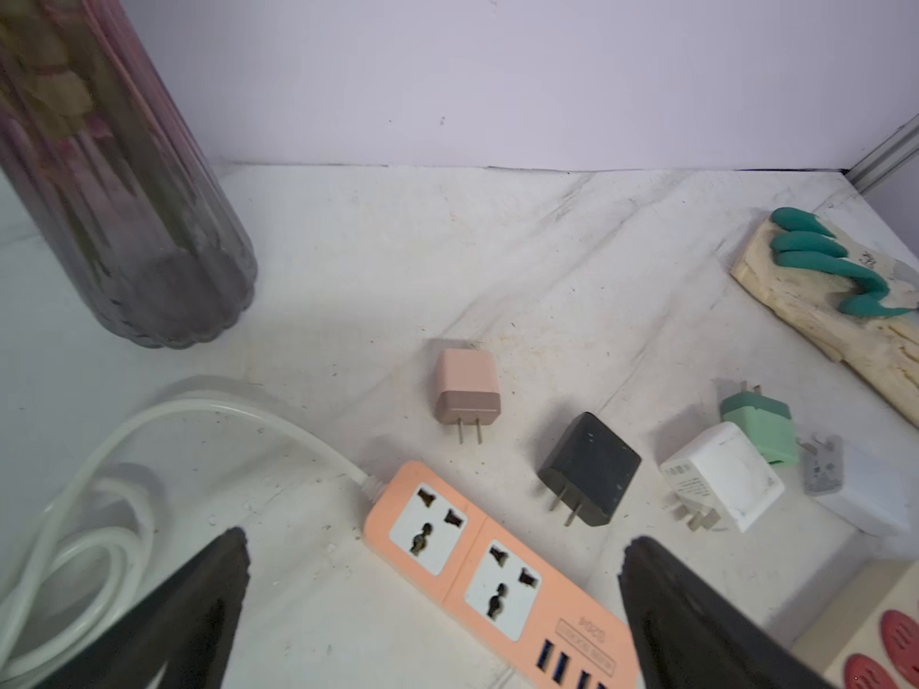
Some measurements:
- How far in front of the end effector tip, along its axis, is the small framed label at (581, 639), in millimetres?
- 55 mm.
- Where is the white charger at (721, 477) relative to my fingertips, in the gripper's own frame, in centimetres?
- 19.0 cm to the right / 10.7 cm down / 13.1 cm forward.
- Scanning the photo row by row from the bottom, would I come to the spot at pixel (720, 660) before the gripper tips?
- Yes.
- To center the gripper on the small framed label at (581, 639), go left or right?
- Right.
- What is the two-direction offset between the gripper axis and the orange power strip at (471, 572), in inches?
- 0.7 in to the right / 4.4 in down.
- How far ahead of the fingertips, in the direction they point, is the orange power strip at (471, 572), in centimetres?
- 7.2 cm.
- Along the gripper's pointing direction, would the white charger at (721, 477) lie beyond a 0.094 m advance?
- Yes.
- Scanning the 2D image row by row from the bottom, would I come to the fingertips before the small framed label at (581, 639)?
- No.
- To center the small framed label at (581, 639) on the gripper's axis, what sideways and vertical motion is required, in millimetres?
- 76 mm to the right / 139 mm down.
